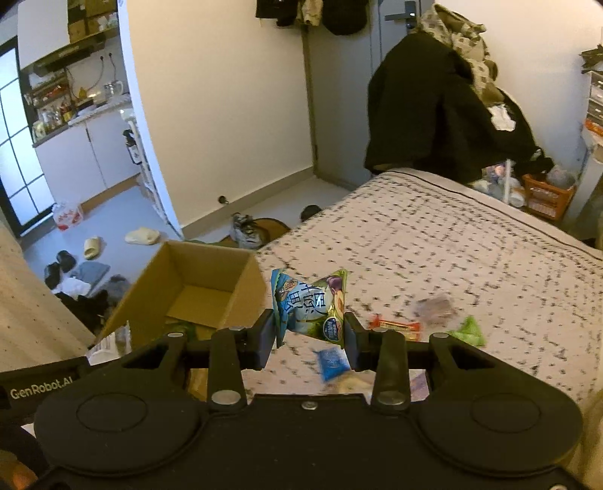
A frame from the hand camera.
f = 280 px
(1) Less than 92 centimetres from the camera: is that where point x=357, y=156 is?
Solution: Nope.
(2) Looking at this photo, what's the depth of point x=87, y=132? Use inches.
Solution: 60.6 inches or so.
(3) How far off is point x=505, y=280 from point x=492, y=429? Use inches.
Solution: ~17.0 inches
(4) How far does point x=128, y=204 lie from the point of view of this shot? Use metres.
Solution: Roughly 1.718 metres.
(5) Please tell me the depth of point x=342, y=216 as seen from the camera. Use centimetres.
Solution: 54.5 centimetres.
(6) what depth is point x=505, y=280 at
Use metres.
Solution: I'd say 0.369 metres.
